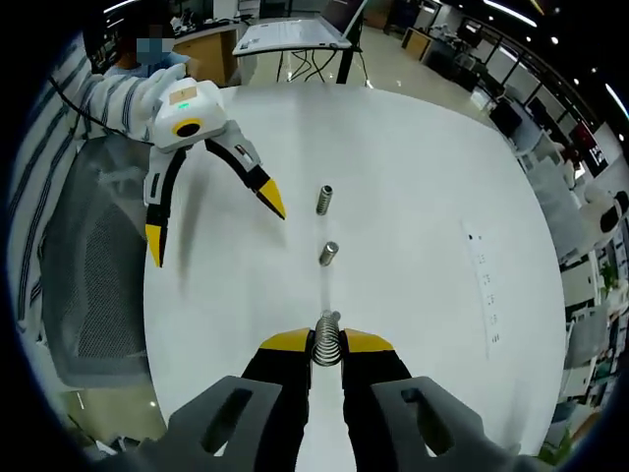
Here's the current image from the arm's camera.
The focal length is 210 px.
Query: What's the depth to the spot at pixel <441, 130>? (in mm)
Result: 466 millimeters
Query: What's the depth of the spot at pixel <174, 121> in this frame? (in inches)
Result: 4.6 inches
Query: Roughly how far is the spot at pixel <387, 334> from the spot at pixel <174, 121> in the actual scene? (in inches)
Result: 13.3 inches
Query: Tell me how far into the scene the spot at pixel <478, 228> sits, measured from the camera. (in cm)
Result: 35.2 centimeters
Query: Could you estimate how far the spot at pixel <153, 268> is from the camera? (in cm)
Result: 23.6 centimeters
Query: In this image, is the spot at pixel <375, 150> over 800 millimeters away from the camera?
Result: no
